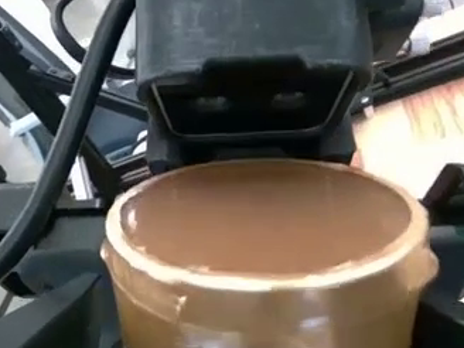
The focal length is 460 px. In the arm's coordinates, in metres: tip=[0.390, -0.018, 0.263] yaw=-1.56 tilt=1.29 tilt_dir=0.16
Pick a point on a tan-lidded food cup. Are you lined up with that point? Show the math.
Tan-lidded food cup: pixel (270, 262)
Going straight down, the gripper lands at: (248, 294)
Offset right in the picture ≈ 0.015 m
Offset up in the picture ≈ -0.022 m (measured in the arm's xy plane; from this camera angle, the point appears above the landing spot)
Picture right, in the arm's axes = (cos(yaw), sin(yaw)) = (cos(-1.56), sin(-1.56)) = (0.011, -1.000)
Picture up, in the arm's axes = (-sin(yaw), cos(yaw)) = (1.000, 0.011)
Move = offset right × picture right + offset up × picture up = 0.015 × (0.011, -1.000) + (-0.022) × (1.000, 0.011) = (-0.022, -0.015) m
Goal = tip + move = (0.390, -0.018) + (-0.022, -0.015) = (0.368, -0.033) m
Length of the move = √((-0.022)² + (-0.015)²) = 0.027 m
Lined up (within 0.02 m)? 0.027 ≥ 0.02, so no
